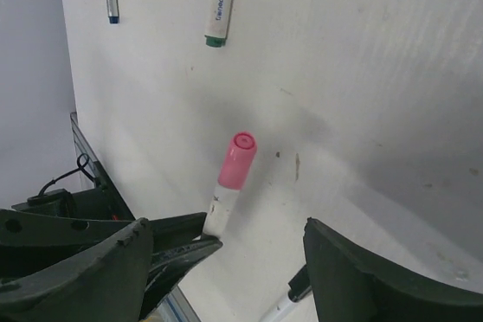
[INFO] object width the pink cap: 12 mm.
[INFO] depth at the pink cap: 144 mm.
